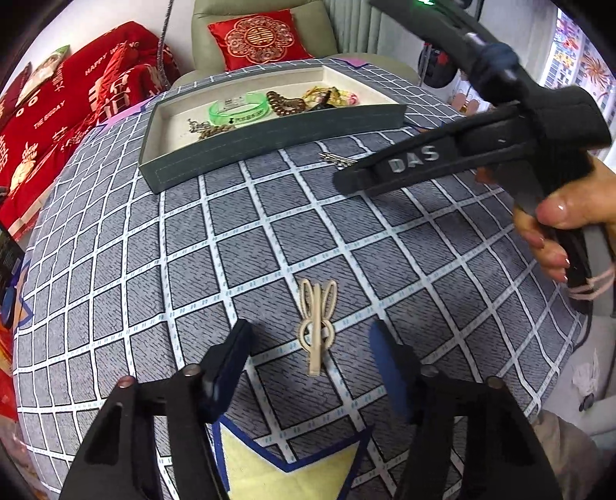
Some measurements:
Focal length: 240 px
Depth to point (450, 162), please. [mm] about 73 mm
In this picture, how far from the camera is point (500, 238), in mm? about 163 mm
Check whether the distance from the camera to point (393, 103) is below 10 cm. no
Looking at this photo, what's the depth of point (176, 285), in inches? about 5.4 in
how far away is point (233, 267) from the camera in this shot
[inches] about 5.7 in
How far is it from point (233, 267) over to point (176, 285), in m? about 0.041 m
